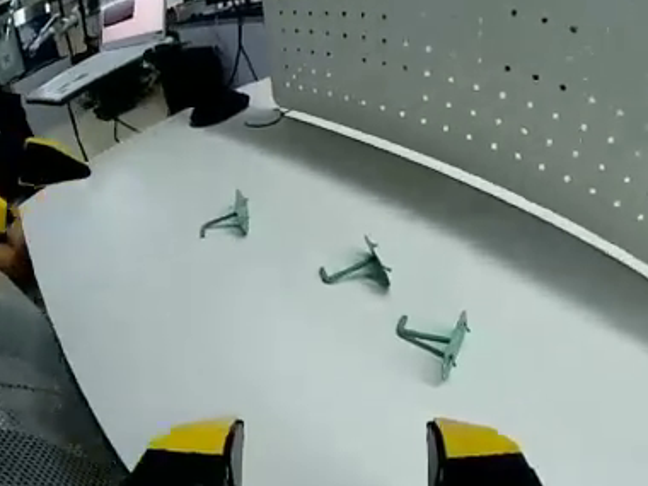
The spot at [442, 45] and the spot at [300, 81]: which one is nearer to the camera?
the spot at [442, 45]
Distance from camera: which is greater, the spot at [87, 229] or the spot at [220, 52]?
the spot at [220, 52]
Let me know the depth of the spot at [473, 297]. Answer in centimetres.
23.6cm
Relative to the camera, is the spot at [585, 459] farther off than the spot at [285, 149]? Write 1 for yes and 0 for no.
0
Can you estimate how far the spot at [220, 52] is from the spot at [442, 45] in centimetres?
235.6cm
